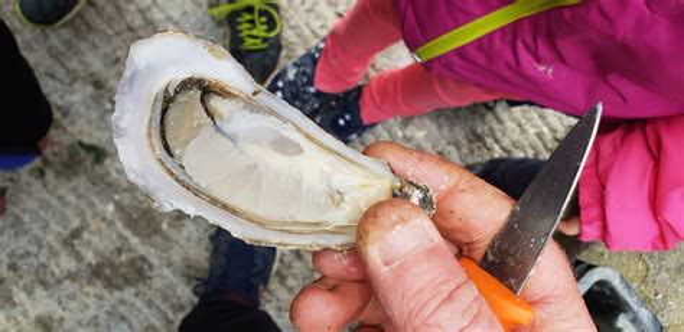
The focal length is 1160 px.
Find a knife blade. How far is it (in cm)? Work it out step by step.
Location: (531, 225)
Endpoints: (491, 306), (598, 104)
Size in the image = √((598 - 491)² + (306 - 104)²) = 229 px
Real size ≈ 7.3 cm
Distance = focal length × real size / size in the image = 1160 × 7.3 / 229 = 37.0 cm
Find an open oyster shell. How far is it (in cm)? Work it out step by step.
Location: (237, 150)
Endpoints: (121, 84), (358, 217)
Size in the image = √((358 - 121)² + (217 - 84)²) = 272 px
Real size ≈ 8.8 cm
Distance = focal length × real size / size in the image = 1160 × 8.8 / 272 = 37.5 cm
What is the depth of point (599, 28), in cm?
38.6
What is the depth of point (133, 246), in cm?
53.6
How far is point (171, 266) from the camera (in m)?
0.540
